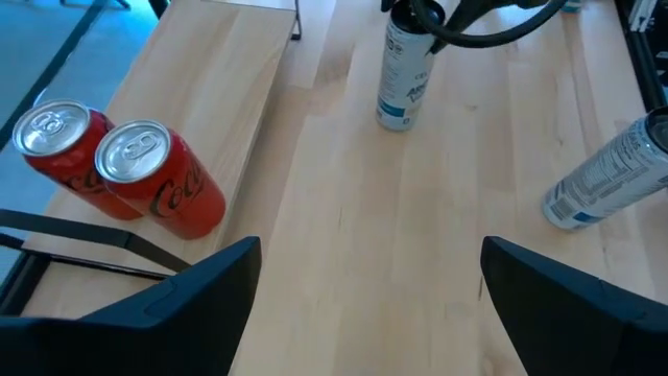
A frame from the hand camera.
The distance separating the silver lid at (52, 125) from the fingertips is 0.282 metres.
